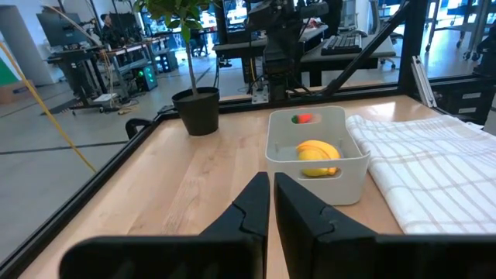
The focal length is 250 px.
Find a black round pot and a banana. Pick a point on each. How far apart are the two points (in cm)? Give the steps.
Black round pot: at (197, 108), depth ≈ 59.7 cm
Banana: at (312, 144), depth ≈ 44.0 cm
Offset in the image plane ≈ 24.9 cm
Depth offset = 59.7 − 44.0 = 15.7 cm
Straight-line distance = √(offset in the image plane² + depth offset²) = √(24.9² + 15.7²) = 29.4 cm
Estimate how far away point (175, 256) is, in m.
0.04
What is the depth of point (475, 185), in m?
0.34
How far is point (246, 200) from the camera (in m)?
0.08
